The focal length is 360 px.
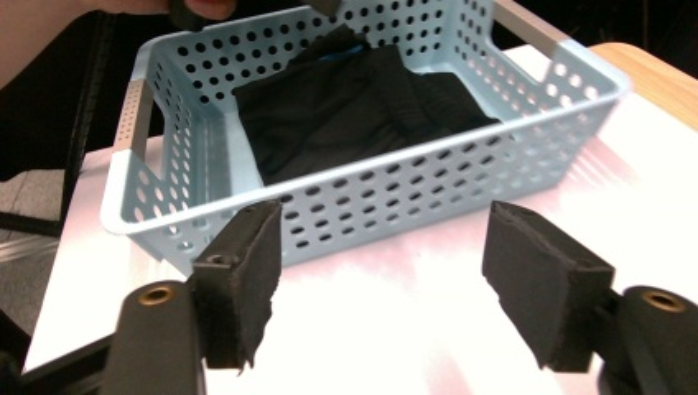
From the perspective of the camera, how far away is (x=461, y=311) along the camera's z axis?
212mm

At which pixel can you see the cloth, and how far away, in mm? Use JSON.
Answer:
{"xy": [354, 106], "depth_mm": 312}

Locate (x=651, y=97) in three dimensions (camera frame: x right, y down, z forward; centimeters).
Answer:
(29.8, -9.8, 35.0)

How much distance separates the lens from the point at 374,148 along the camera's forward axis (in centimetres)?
28.1

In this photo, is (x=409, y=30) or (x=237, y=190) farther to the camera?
(x=409, y=30)

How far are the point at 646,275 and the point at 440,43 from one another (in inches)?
10.65

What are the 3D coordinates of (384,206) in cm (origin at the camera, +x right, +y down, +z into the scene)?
(2.2, 0.6, 21.9)

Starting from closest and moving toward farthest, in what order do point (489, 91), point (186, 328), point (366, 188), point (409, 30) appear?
point (186, 328)
point (366, 188)
point (489, 91)
point (409, 30)

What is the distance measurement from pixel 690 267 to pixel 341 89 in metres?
0.280

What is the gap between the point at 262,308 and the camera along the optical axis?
0.084 metres

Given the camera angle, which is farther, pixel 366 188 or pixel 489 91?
pixel 489 91

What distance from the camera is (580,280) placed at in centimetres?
6.6

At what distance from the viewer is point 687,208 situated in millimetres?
242

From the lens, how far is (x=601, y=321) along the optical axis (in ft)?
0.215

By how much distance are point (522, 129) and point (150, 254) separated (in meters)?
0.213

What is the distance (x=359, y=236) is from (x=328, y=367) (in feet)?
0.267

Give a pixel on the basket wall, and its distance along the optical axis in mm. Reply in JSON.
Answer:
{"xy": [369, 198], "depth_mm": 209}

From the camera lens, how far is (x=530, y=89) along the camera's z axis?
0.270 meters

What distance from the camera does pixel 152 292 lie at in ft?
0.215
